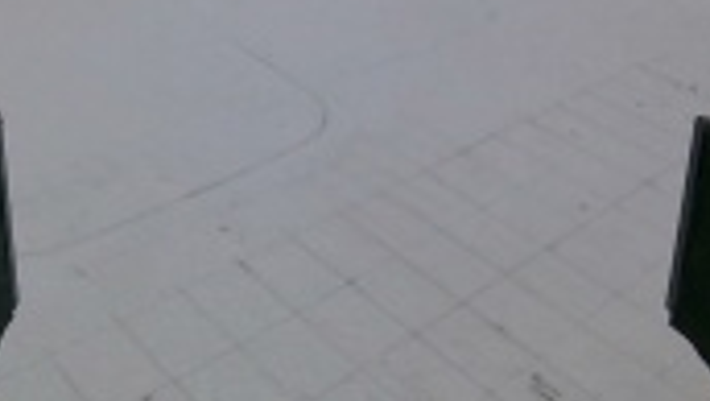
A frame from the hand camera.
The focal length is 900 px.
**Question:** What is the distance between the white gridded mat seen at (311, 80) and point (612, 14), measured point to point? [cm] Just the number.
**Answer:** 16.9

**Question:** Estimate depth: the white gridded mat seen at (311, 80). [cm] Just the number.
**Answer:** 33.8

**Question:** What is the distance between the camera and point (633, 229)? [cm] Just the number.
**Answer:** 29.0

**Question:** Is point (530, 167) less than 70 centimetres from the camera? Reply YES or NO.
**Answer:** YES

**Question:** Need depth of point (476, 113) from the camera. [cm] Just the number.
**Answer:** 33.6

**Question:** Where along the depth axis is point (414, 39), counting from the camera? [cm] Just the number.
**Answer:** 37.9

